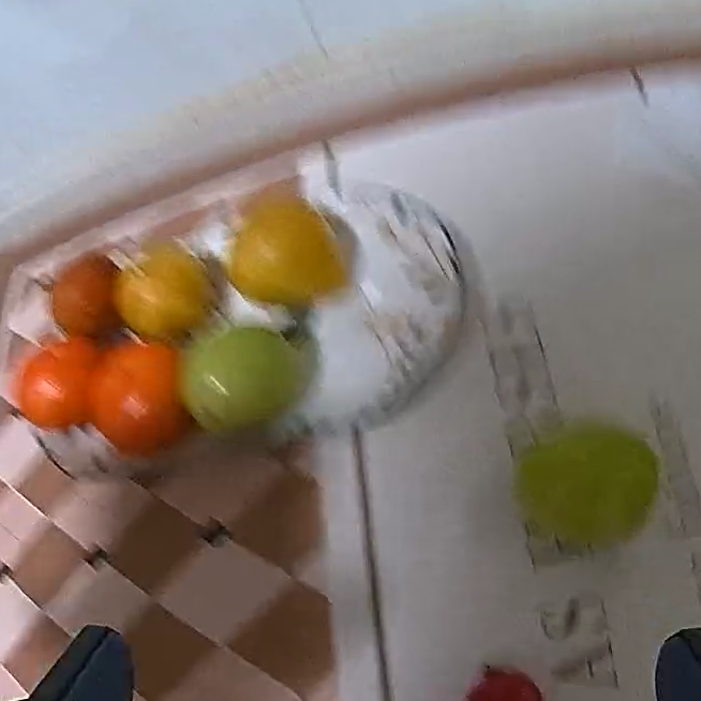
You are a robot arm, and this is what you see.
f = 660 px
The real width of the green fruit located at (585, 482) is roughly 6 cm.
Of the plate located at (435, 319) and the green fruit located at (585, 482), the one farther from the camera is the plate.
